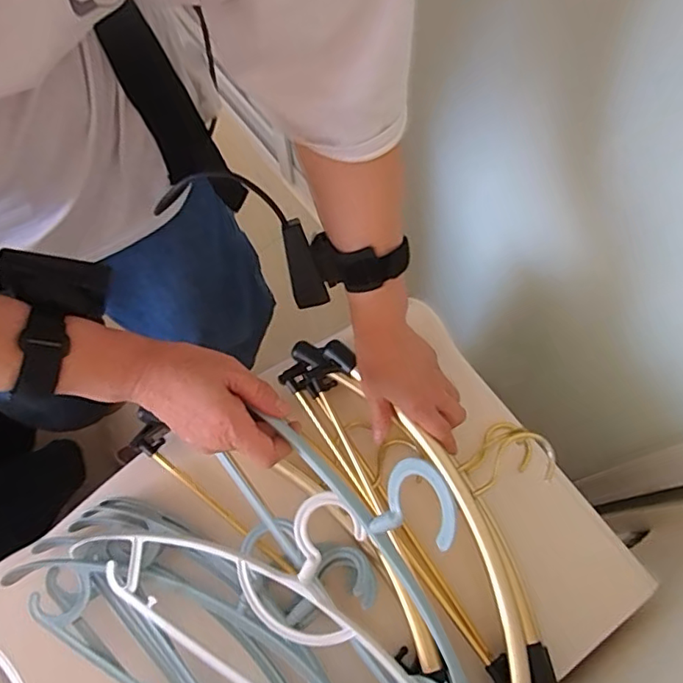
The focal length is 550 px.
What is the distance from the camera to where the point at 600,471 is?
0.74 metres

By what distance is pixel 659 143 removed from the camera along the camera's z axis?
543mm

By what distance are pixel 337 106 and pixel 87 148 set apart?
0.20 metres

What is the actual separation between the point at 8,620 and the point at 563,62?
2.606 feet

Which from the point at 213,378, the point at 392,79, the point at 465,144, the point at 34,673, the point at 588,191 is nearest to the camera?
the point at 392,79

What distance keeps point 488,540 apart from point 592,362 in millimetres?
325

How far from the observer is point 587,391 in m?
0.73

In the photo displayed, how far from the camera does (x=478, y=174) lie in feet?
2.31

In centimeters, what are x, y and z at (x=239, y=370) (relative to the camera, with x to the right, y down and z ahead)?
(-7.5, 2.2, 40.8)

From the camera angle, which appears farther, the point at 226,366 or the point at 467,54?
the point at 467,54

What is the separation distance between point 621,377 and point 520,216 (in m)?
0.24

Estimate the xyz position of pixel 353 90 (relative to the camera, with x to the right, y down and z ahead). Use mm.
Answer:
(7, -149, 343)

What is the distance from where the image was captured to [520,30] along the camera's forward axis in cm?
60.4

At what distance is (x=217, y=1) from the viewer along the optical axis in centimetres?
31.9

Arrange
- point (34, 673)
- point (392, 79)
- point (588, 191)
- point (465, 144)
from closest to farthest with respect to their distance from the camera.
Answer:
point (392, 79), point (34, 673), point (588, 191), point (465, 144)

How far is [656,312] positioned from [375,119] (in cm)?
42.6

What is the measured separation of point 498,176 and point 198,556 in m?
0.55

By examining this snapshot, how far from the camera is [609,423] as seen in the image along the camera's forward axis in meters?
0.71

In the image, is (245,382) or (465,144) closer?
(245,382)

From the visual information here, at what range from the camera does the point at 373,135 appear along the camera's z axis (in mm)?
363

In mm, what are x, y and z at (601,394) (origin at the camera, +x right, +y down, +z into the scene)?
(341, 71, 710)

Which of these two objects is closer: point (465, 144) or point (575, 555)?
point (575, 555)

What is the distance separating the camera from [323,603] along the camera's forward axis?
17.45 inches
